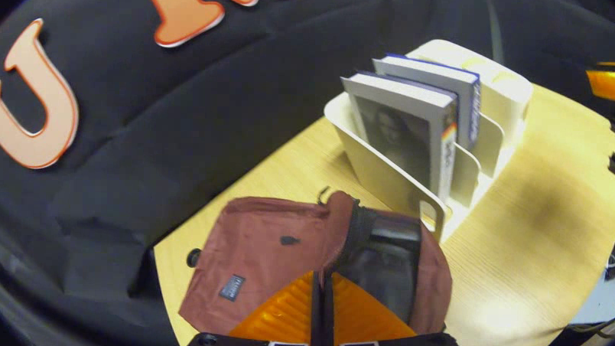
The depth of point (x=190, y=122) is 424 millimeters.
Measured point to point, point (x=481, y=272) and point (x=119, y=261) are 784 millimeters apart.
A string stretched from point (x=190, y=122) to point (x=502, y=260) would measure 610 millimeters.
Of point (x=146, y=107) and point (x=119, y=261), the one sitting further away is point (x=119, y=261).
From the viewpoint of this photo, point (x=416, y=294) is 265 millimeters away.
